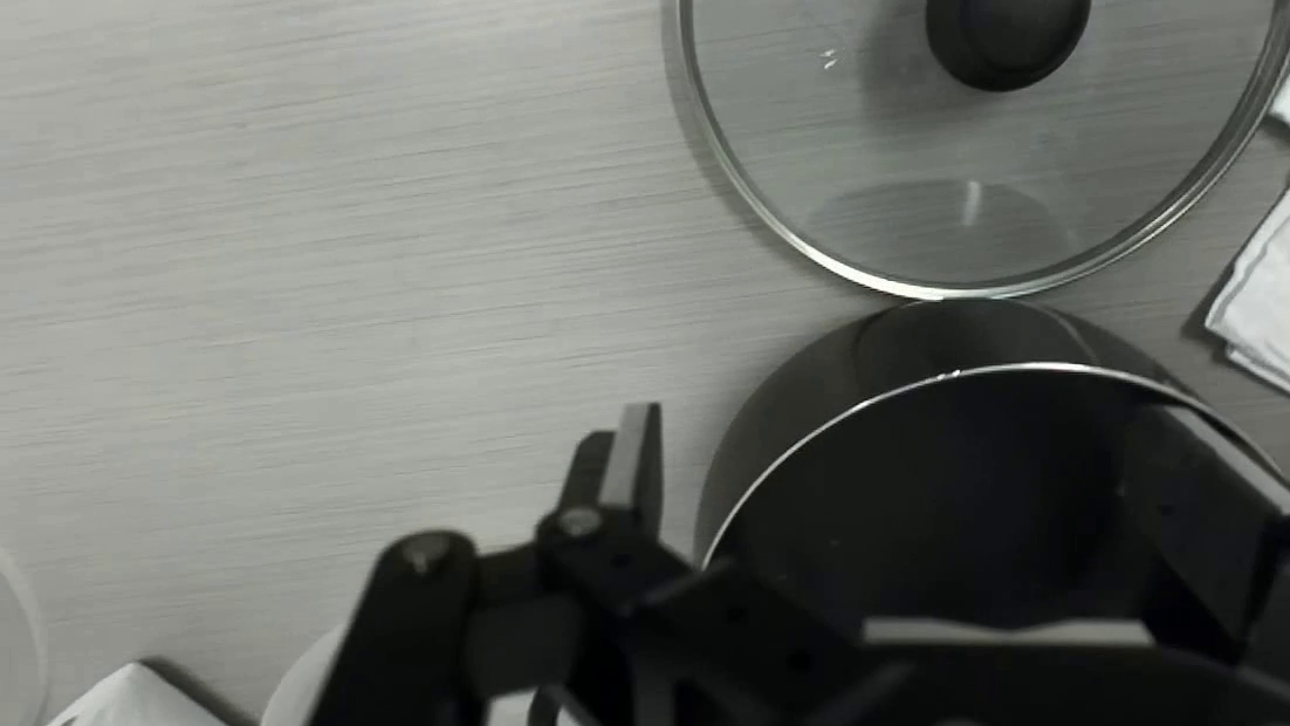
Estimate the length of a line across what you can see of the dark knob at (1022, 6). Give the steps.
Physical size ≈ 5.6 cm
Edge pixels: (927, 6), (1090, 6)
Size in the image = 1090 - 927 = 163 px
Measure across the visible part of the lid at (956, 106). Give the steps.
Physical size ≈ 24.0 cm
Edge pixels: (693, 106), (1267, 106)
Size in the image = 1267 - 693 = 574 px
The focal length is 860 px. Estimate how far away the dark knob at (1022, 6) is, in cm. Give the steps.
Depth = focal length · physical size / size in the image = 860 · 5.6 / 163 = 29.5 cm
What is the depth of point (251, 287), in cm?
39.5
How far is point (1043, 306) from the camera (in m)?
0.375
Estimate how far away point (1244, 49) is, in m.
0.354
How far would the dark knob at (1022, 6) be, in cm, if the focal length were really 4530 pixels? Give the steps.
Depth = focal length · physical size / size in the image = 4530 · 5.6 / 163 = 155.6 cm
